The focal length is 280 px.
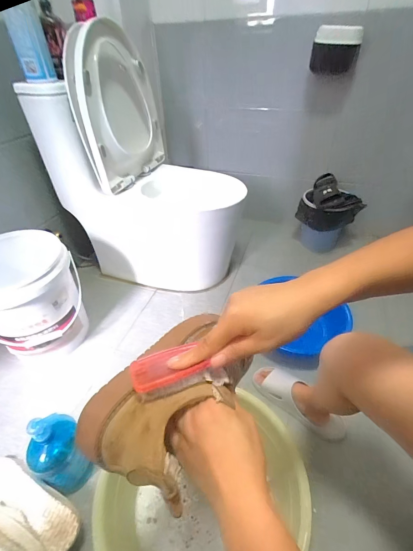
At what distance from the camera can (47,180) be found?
1.035 meters

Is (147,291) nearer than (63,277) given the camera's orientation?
No

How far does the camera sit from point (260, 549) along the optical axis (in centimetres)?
21.0

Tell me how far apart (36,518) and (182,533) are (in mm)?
293

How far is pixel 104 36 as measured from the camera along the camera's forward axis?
0.873 meters

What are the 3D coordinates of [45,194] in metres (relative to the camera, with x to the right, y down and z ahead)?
(-0.611, -0.305, 1.059)

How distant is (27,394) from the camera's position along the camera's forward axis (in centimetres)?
85.2

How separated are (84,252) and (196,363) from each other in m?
1.118

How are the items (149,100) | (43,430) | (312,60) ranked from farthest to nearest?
(149,100), (312,60), (43,430)

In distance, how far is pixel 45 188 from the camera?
1050 millimetres

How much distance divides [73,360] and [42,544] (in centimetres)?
48.1

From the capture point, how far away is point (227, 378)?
297 millimetres

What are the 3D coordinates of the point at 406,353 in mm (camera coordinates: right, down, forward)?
(287, 112, 399)

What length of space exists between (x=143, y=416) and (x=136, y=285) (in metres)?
0.931

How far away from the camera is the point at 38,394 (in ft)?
2.800

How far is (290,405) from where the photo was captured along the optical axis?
0.767 m

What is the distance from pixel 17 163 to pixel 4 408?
0.793 meters

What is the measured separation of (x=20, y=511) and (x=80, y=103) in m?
0.998

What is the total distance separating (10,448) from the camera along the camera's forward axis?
2.426 feet

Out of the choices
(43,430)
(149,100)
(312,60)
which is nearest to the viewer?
(43,430)

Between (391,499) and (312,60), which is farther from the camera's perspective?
(312,60)

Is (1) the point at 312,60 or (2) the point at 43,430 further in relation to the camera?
(1) the point at 312,60

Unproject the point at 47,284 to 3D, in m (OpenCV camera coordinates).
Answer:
(-0.442, 0.025, 0.775)
